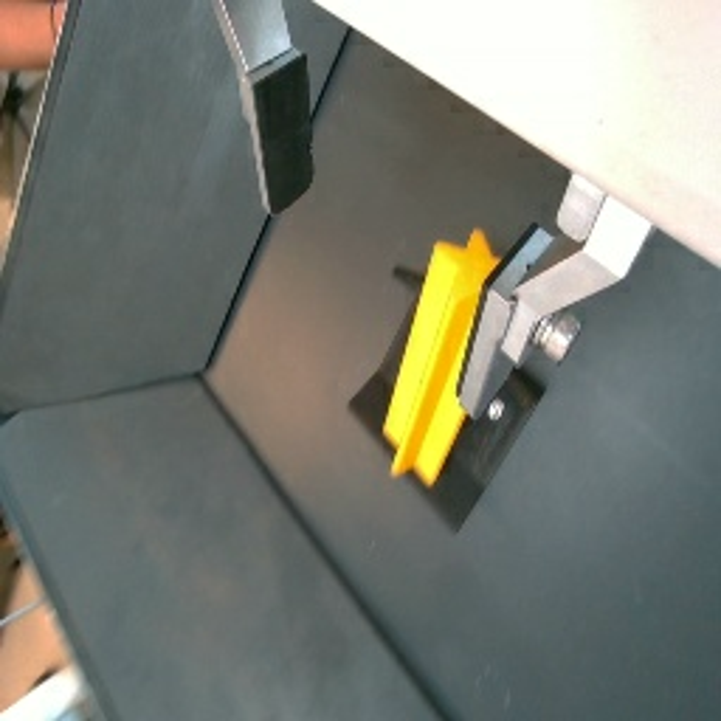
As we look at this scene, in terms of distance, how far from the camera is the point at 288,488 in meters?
0.46

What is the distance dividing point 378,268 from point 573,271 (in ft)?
1.04

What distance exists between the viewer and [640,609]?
317mm

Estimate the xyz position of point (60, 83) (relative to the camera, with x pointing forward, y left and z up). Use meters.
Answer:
(0.389, 0.260, 0.186)

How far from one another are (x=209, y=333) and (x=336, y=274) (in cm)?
16.2

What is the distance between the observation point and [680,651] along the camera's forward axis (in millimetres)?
307

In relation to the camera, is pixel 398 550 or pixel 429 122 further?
pixel 398 550

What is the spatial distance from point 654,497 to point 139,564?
0.45 m

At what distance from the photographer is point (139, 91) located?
39.9 cm

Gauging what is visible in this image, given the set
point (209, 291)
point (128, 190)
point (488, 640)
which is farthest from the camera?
point (209, 291)

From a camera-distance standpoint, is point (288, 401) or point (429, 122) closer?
point (429, 122)

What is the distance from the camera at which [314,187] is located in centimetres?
43.5

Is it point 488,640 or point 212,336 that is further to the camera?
point 212,336

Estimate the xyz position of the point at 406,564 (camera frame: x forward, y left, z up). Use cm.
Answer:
(40.2, -5.0, -14.1)

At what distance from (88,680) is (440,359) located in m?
0.37

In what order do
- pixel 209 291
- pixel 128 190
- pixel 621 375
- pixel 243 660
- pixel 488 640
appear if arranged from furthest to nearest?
pixel 209 291
pixel 128 190
pixel 243 660
pixel 488 640
pixel 621 375

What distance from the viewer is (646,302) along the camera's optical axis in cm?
31.0

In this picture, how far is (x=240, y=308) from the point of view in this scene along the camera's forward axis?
48.4 centimetres

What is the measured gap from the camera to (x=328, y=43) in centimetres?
40.7

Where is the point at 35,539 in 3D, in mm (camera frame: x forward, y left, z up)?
(429, 313, -133)

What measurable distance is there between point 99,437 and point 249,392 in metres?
0.17

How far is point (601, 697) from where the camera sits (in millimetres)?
331

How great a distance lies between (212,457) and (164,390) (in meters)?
0.09
